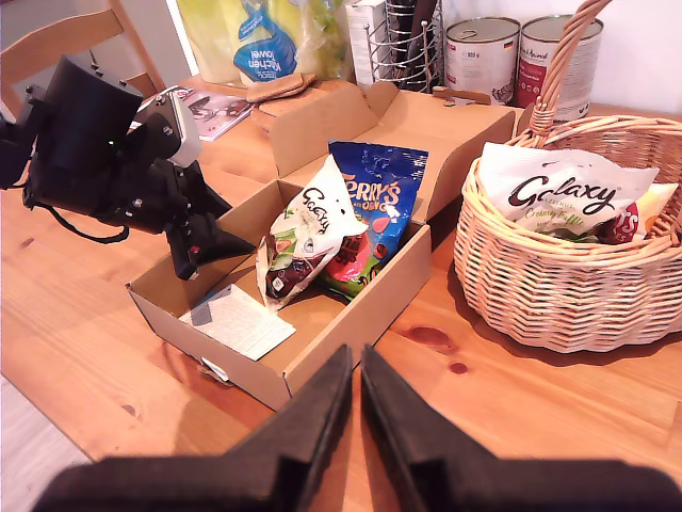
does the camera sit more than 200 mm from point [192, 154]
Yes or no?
yes
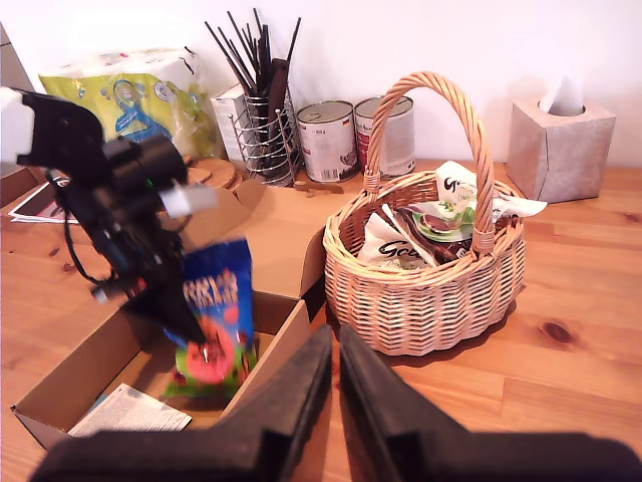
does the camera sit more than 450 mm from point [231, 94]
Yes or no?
yes
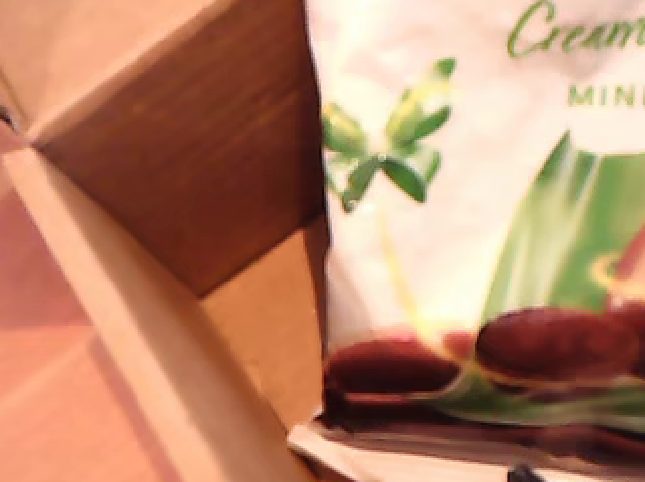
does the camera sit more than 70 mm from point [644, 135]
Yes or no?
yes
